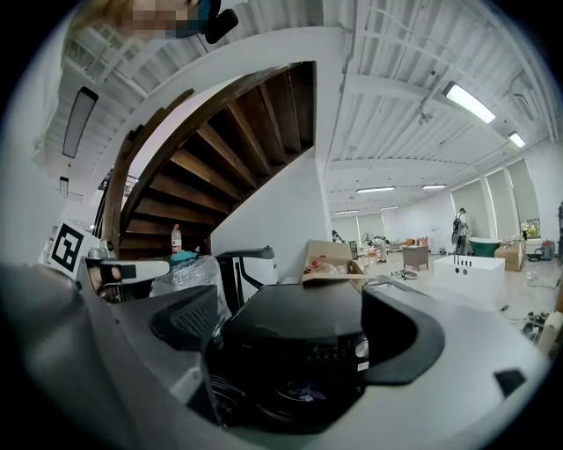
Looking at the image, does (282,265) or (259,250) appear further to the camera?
(282,265)

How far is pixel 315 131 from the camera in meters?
1.39

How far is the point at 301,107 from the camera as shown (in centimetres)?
117.7

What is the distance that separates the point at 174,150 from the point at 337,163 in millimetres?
2563

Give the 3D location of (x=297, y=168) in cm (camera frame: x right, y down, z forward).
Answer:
(19.1, -81.3, 188.1)

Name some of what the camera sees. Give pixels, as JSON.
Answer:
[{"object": "pale knob", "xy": [361, 349]}, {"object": "round door", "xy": [289, 396]}]

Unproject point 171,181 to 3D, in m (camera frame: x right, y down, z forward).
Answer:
(-0.987, -0.362, 0.921)

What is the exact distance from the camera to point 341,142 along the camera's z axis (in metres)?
1.86

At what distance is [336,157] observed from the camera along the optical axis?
2.29 meters

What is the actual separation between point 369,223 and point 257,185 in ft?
16.45

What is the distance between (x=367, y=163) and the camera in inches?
91.43

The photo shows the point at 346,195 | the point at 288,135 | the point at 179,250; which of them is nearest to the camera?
the point at 179,250

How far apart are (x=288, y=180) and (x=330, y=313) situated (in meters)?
1.73

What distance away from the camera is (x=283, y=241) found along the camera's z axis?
179.9cm

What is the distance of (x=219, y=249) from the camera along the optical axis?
1891 millimetres

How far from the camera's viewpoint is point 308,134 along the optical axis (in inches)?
63.77

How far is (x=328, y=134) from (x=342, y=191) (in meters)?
2.70

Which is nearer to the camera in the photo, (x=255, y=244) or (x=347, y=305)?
(x=347, y=305)
